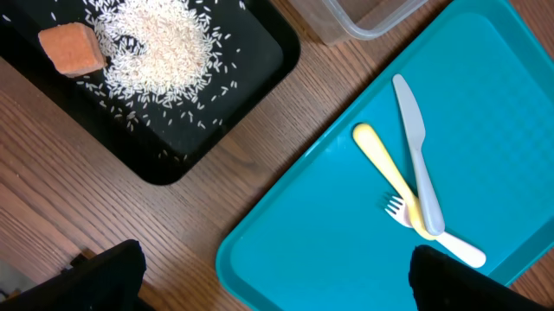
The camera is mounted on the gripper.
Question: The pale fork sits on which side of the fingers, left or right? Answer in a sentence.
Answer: In the photo, the pale fork is found to the right of the gripper.

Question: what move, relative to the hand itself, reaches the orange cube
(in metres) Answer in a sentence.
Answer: Relative to the gripper's fingertips, the orange cube is positioned 0.175 m left, 0.057 m up and 0.181 m forward.

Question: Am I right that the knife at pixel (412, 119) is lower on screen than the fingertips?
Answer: No.

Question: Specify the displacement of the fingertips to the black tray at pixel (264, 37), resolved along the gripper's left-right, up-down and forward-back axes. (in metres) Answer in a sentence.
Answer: The gripper-frame move from the fingertips to the black tray is 0.013 m left, 0.056 m up and 0.223 m forward.

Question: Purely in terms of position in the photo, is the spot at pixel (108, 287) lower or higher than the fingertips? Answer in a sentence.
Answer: In the photo, the spot at pixel (108, 287) appears lower than the fingertips.

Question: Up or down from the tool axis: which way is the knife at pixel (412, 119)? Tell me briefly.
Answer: Go down.

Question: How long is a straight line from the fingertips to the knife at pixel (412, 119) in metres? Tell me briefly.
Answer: The knife lies roughly 0.259 m from the fingertips.

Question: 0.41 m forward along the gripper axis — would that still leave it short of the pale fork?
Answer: no

